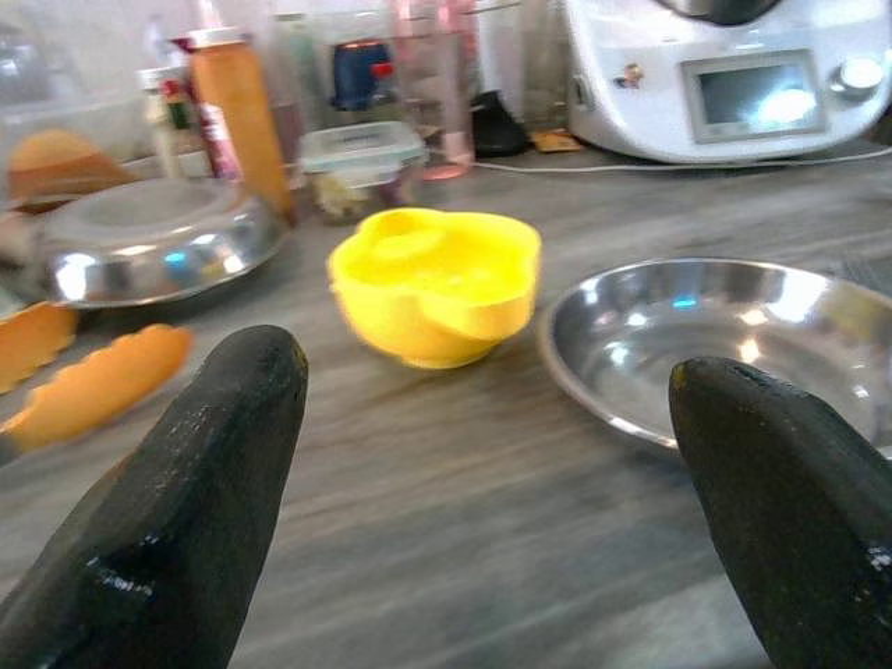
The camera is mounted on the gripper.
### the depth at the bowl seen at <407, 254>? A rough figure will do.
33 centimetres

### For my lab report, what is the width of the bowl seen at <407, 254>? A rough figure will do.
10 centimetres

